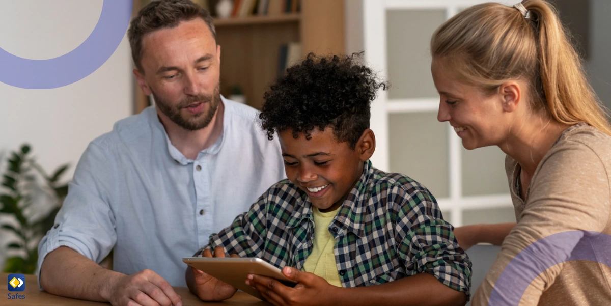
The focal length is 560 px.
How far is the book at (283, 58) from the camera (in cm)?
320.5
